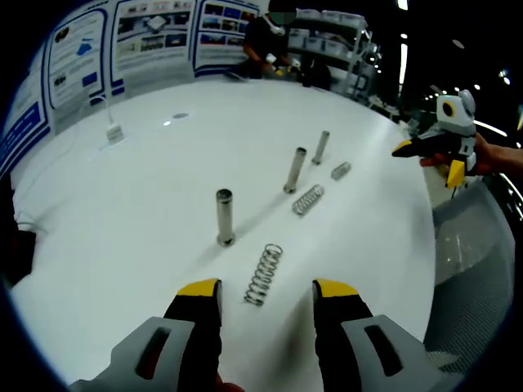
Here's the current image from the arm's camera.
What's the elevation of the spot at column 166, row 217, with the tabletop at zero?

Approx. 0.000 metres.

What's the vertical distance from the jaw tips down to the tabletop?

Approx. 0.018 metres.

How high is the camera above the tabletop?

Approx. 0.139 metres.

